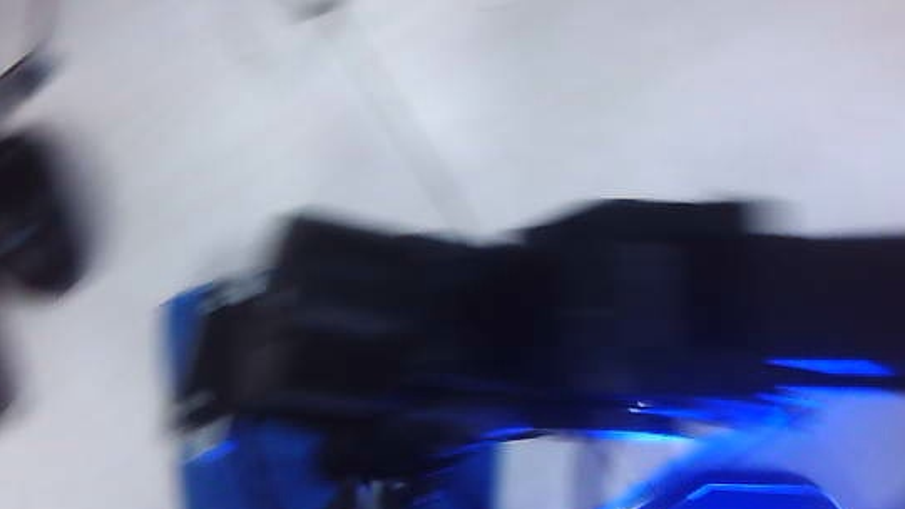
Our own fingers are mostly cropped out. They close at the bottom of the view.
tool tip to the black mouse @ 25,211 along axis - 30.9 cm
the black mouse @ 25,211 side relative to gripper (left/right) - left
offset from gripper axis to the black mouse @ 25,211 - 23.1 cm left / 14.4 cm down
